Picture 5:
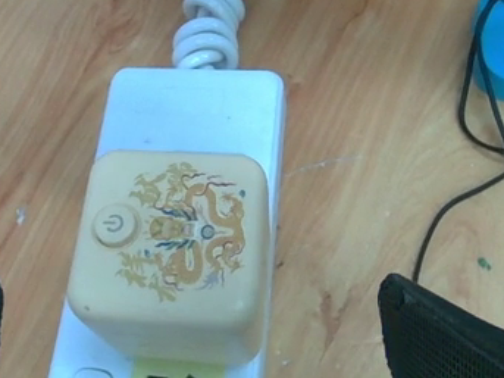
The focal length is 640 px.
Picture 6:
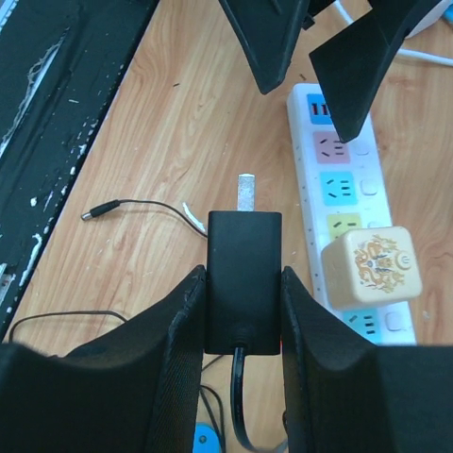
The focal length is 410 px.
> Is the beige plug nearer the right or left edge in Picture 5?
Left.
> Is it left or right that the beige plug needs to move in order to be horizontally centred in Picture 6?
Left.
